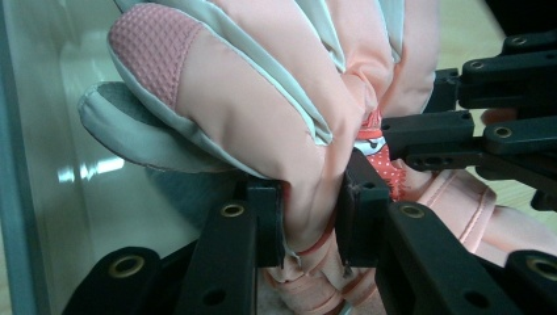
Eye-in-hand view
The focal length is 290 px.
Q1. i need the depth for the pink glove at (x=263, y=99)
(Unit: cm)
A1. 7.2

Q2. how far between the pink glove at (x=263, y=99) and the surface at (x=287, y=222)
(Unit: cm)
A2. 3.8

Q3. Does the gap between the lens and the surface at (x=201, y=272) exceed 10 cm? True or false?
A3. False

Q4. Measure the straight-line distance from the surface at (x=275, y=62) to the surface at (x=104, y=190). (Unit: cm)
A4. 13.8

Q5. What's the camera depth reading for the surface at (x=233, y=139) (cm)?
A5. 7.4

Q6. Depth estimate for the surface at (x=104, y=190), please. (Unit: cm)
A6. 16.0

